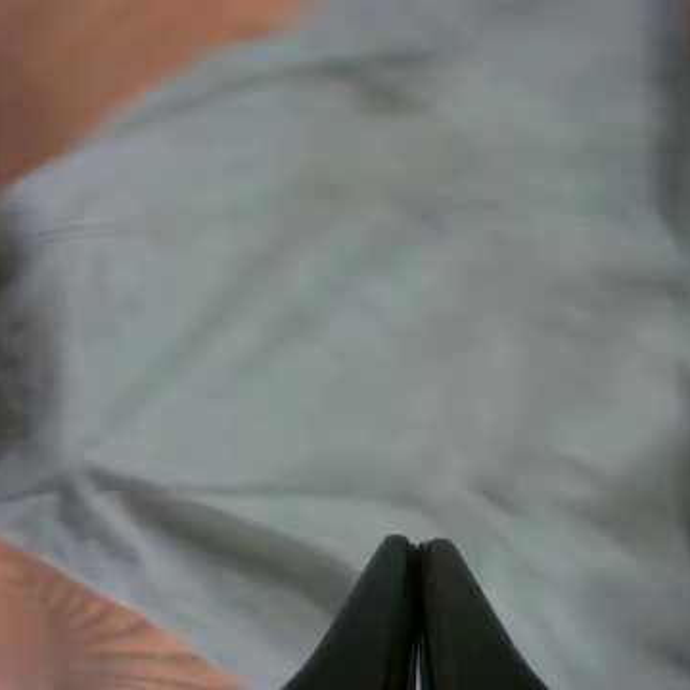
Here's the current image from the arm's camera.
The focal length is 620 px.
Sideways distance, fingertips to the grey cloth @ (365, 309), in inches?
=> It comes to 0.9 inches left.
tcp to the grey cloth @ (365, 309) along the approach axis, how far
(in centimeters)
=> That'd be 17.0 centimeters.
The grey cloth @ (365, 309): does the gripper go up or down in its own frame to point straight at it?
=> The gripper should go down.
